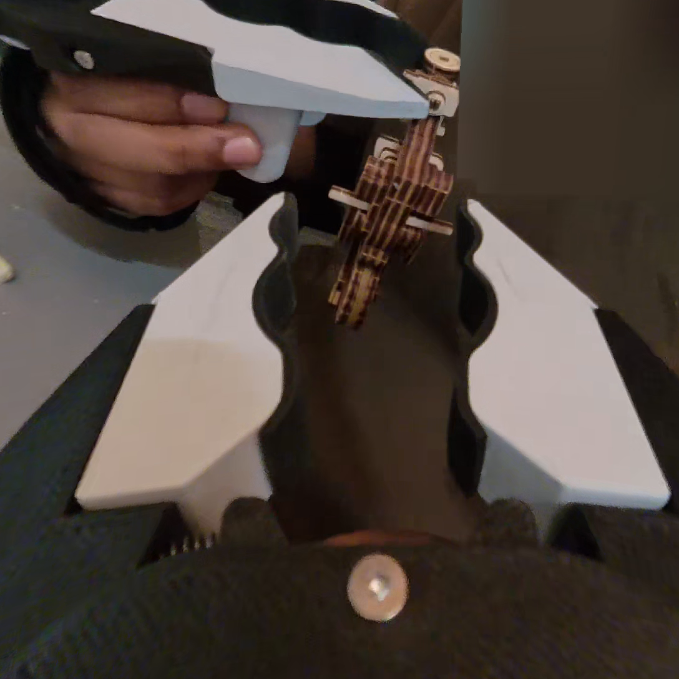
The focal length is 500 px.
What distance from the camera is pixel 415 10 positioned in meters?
0.29

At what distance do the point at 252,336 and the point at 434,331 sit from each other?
0.15 m

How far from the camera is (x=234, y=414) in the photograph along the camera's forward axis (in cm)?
7.7

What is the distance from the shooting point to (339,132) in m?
0.34

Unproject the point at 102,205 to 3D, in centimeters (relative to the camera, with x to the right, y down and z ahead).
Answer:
(-9.9, -5.8, 21.5)

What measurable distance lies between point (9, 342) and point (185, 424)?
168 millimetres

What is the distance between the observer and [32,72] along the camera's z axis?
0.17 m

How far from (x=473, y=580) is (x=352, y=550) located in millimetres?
13

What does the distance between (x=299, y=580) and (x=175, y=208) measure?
193 millimetres

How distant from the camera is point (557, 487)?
6.6 centimetres

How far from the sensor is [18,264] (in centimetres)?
23.8

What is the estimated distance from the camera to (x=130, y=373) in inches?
3.30

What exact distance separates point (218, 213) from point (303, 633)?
358 mm

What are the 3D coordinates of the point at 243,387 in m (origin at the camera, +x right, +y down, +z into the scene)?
(-0.014, 0.006, 0.080)

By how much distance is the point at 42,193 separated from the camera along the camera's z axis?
0.28m

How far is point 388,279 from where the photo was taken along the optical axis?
259mm

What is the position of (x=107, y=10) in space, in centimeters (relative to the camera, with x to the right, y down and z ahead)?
(-6.8, -9.7, 13.9)
